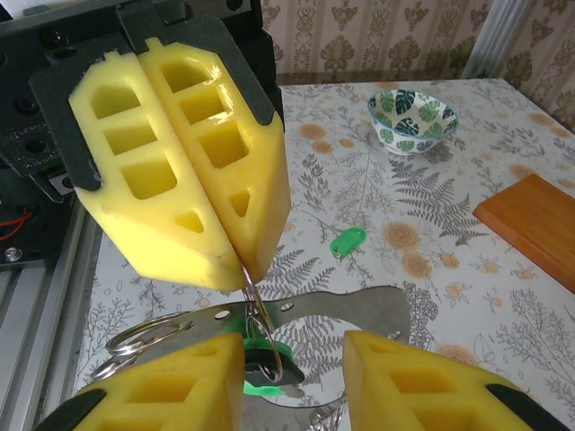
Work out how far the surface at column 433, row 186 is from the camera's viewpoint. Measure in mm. Around 457 mm.
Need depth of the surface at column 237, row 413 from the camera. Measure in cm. Around 8.2 cm.
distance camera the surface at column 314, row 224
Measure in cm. It's about 39.7 cm away.
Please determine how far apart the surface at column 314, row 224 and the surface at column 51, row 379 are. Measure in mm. They're about 277 mm apart.
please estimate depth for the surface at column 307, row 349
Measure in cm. 30.0 cm.
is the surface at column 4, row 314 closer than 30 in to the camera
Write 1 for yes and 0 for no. 1
